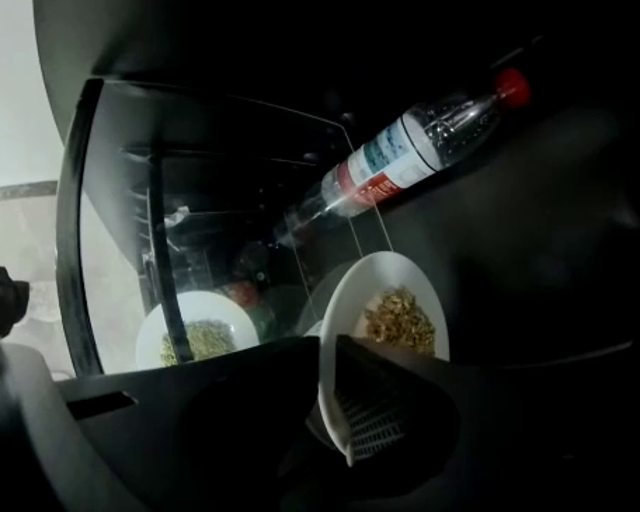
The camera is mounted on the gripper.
Guess how far the point at (162, 331) is from the lens. [metres] Roughly is fine.
approximately 0.22 m
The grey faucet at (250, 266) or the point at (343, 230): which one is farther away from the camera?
not in the image
Point to the red-capped bottle, then give the depth in metres.
(404, 160), 0.17 m
